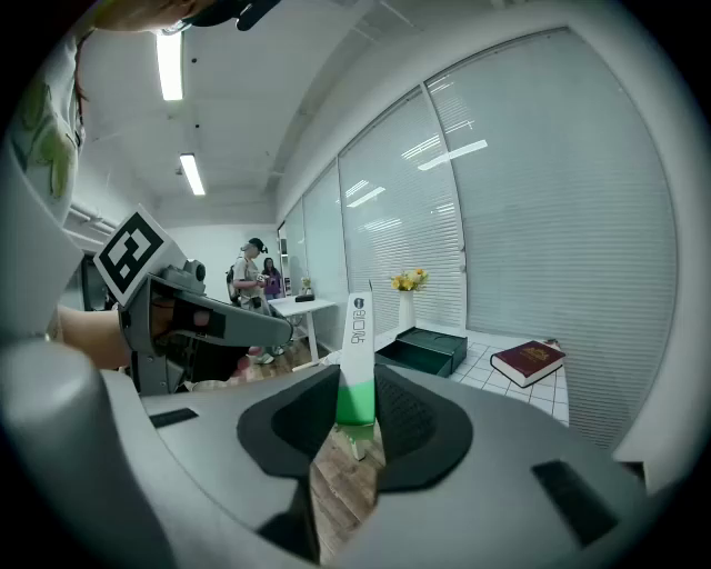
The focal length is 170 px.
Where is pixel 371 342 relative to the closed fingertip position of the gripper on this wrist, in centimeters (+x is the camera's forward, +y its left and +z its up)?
(1.0, -1.7, 1.0)

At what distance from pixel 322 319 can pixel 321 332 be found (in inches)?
10.09

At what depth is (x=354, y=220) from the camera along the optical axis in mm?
1505

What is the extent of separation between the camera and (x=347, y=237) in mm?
1630

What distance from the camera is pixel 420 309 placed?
105.2 cm

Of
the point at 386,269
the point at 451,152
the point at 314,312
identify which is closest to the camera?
the point at 451,152

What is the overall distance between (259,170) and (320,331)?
3579mm

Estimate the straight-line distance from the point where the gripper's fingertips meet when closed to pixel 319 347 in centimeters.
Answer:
265.9

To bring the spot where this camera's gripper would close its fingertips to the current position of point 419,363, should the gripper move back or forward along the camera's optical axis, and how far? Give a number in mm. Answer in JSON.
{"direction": "forward", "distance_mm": 459}

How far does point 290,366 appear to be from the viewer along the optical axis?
77.23 inches

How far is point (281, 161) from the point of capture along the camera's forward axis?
291.0 centimetres

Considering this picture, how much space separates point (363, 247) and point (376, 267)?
0.23 meters

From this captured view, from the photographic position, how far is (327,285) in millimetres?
2091

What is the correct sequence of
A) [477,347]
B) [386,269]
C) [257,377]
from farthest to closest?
[257,377]
[386,269]
[477,347]

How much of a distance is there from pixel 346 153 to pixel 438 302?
1681mm

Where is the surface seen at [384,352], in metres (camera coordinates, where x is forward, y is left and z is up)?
(0.612, -0.104, -0.266)

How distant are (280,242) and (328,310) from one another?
2.79 meters

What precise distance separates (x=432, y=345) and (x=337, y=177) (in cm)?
184.7

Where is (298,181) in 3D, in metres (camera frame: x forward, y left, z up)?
(2.542, 1.022, 1.752)

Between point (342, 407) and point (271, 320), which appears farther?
point (271, 320)

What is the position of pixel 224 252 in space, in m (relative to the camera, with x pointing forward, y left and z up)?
(3.450, 3.246, 0.751)

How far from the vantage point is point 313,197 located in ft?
7.13

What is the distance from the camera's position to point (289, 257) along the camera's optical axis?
340.5 centimetres

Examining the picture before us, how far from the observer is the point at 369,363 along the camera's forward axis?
0.344 feet

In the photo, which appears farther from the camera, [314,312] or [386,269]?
[314,312]

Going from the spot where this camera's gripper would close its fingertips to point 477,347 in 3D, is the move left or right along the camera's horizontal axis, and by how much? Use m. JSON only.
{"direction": "right", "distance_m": 0.506}

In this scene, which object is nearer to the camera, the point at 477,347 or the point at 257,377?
the point at 477,347
